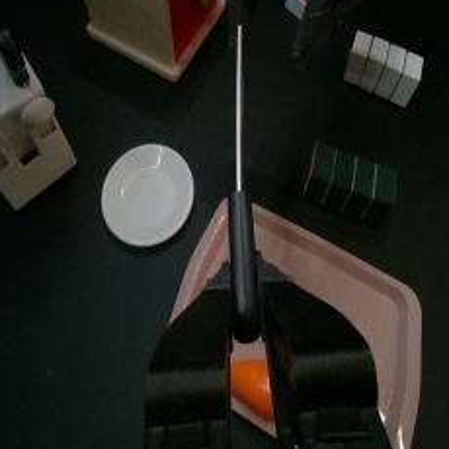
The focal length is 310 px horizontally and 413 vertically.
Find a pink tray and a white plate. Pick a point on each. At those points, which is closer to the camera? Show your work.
Pink tray: at (383, 309), depth ≈ 29.1 cm
White plate: at (149, 194), depth ≈ 32.4 cm
Compare the depths: 29.1 < 32.4
Answer: pink tray
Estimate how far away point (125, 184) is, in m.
0.327
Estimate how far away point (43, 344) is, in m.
0.269
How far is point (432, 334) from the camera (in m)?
0.285
